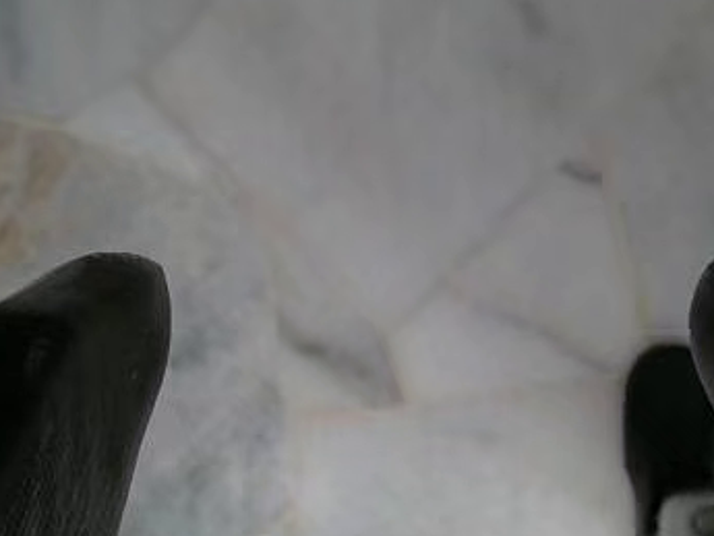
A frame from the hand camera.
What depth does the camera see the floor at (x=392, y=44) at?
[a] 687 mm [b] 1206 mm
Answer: a
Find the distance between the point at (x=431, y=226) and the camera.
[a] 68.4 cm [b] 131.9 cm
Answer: a
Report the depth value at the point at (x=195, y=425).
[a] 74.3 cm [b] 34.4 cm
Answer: a
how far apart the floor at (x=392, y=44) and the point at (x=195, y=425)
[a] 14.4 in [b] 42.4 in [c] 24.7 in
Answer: a
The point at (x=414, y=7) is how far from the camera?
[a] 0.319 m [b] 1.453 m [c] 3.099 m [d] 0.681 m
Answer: d
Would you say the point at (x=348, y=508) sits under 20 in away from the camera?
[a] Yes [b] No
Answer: b
